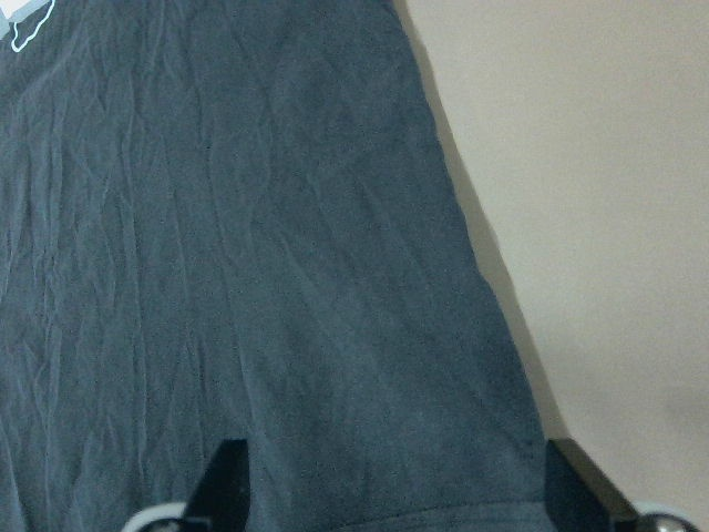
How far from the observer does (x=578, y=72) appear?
20.4cm

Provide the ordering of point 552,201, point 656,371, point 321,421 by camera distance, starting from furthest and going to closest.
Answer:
point 321,421 > point 552,201 > point 656,371

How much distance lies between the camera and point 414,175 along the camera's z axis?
22.6 centimetres

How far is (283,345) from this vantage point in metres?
0.243

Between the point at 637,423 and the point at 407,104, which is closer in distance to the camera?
the point at 637,423

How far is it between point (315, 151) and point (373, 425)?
13.4 cm

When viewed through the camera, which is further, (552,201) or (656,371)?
(552,201)

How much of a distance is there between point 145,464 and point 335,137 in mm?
199

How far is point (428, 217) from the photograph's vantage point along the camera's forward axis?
219mm

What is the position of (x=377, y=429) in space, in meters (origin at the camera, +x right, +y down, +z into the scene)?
(0.009, 0.069, 0.215)

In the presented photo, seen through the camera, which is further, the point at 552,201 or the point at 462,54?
the point at 462,54

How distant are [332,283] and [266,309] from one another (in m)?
0.040

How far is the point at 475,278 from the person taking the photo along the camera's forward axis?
20.5cm

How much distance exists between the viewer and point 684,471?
6.60 inches

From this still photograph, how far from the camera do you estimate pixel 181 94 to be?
0.322m

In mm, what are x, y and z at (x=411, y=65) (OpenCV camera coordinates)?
(26, -94, 242)

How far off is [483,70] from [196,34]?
0.657 feet

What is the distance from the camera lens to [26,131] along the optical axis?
0.397 metres

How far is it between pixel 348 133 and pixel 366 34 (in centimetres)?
5.5

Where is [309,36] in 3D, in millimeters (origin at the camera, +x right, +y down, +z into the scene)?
(-25, -125, 281)

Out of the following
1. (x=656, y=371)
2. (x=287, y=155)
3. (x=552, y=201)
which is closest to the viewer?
(x=656, y=371)

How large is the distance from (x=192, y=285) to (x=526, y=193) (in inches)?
7.04

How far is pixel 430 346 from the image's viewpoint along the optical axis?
20.8cm
